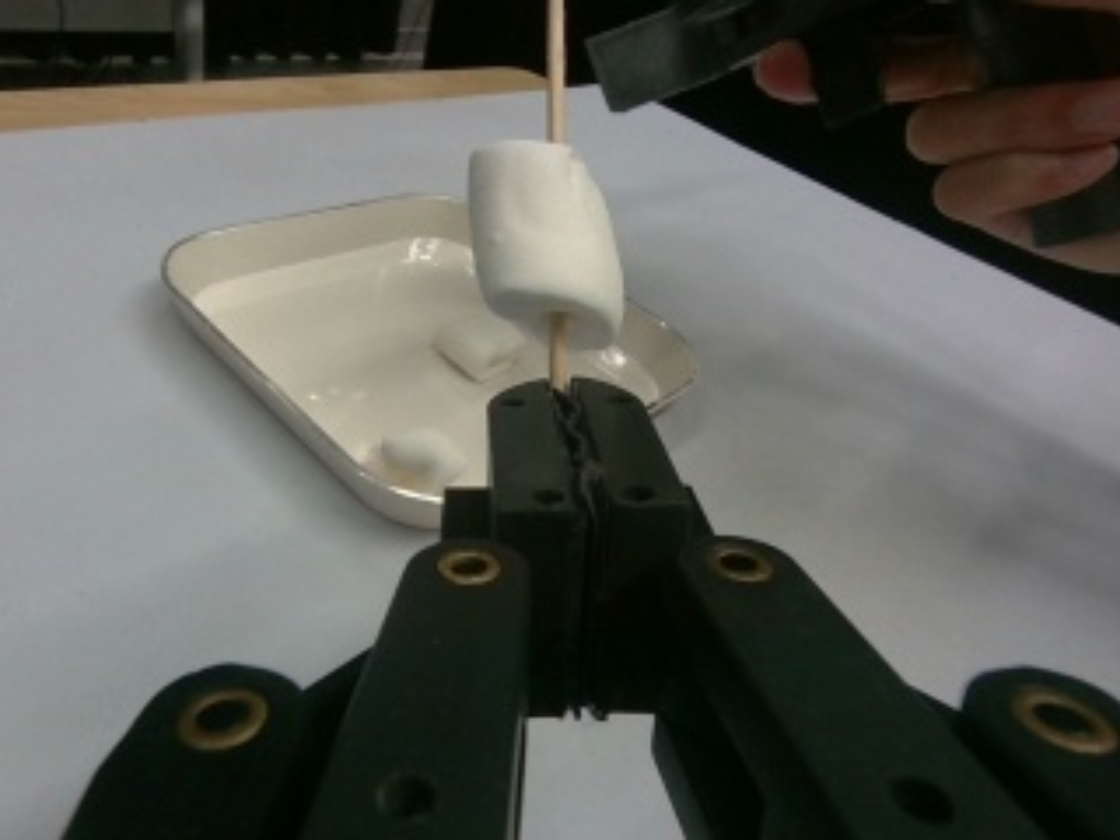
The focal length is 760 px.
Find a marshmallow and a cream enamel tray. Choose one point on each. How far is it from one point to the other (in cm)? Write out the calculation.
Marshmallow: pixel (477, 341), depth ≈ 26.7 cm
Cream enamel tray: pixel (320, 292), depth ≈ 28.5 cm
Difference in the image plane ≈ 6.3 cm
Depth difference = 28.5 − 26.7 = 1.8 cm
Distance = √(difference in the image plane² + depth difference²) = √(6.3² + 1.8²) = 6.6 cm
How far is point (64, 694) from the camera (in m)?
0.154
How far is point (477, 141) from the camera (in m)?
0.451
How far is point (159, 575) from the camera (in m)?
0.181
